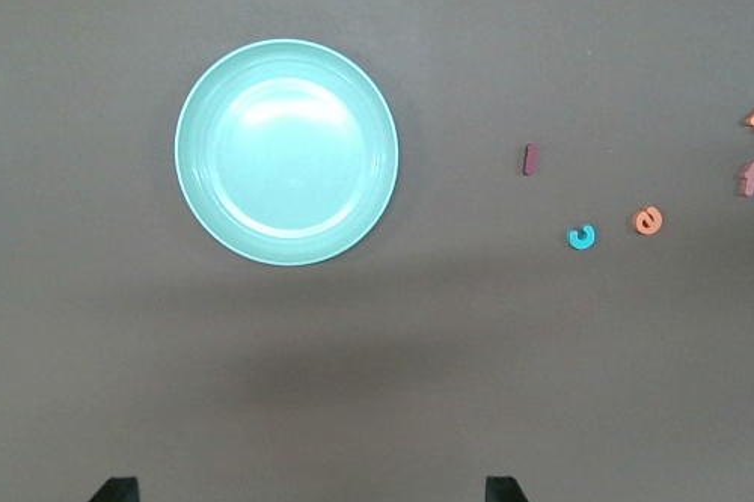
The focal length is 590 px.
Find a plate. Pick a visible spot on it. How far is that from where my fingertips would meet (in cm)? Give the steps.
Where the fingertips would meet: at (314, 489), depth ≈ 16.4 cm
Plate: at (284, 130), depth ≈ 53.2 cm
Forward = object depth − fingertip depth = 53.2 − 16.4 = 36.8 cm
Right of the fingertips ≈ -5.1 cm
Down from the fingertips ≈ -18.8 cm
Straight-line distance = √(forward² + right² + down²) = √(36.8² + (-5.1)² + (-18.8)²) = 41.6 cm
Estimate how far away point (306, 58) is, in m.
0.512
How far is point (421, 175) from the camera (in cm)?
55.0
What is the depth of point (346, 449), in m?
0.602
